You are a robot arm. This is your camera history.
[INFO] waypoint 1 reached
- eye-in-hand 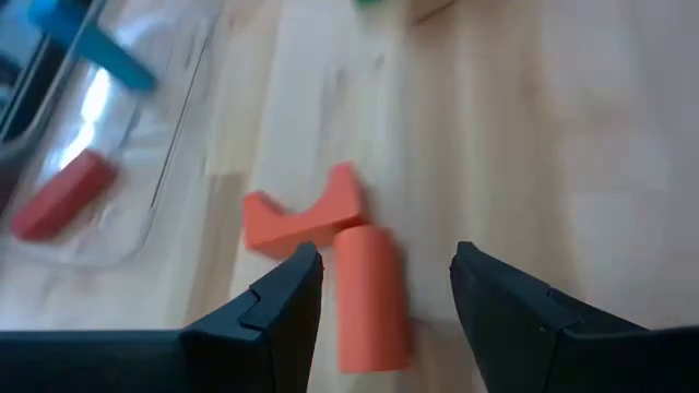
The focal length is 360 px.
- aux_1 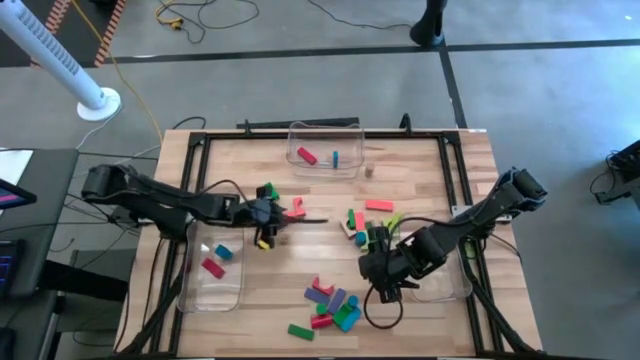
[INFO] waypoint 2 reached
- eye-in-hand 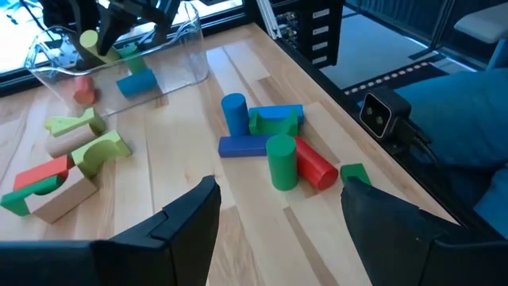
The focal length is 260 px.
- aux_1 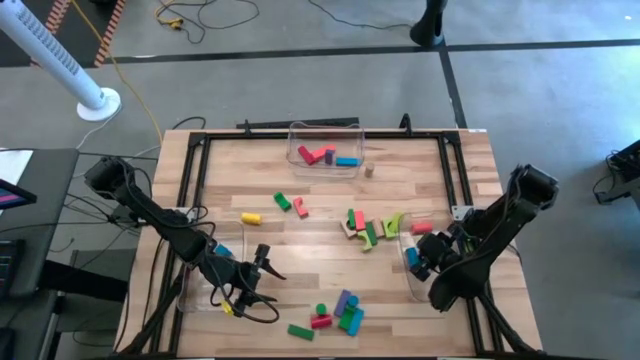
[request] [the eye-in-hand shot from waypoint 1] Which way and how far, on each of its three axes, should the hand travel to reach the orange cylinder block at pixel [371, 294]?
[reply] 0.002 m left, 0.035 m down and 0.033 m forward, gripper frame.
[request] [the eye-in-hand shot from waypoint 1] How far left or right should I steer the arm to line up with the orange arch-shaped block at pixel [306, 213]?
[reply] My estimate is 0.033 m left.
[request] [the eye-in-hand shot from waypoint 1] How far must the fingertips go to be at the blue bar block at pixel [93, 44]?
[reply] approx 0.260 m
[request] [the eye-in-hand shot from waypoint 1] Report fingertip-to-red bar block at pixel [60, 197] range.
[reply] The red bar block at pixel [60, 197] is 0.256 m away.
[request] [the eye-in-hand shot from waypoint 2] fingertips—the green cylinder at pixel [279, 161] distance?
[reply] Roughly 0.137 m.
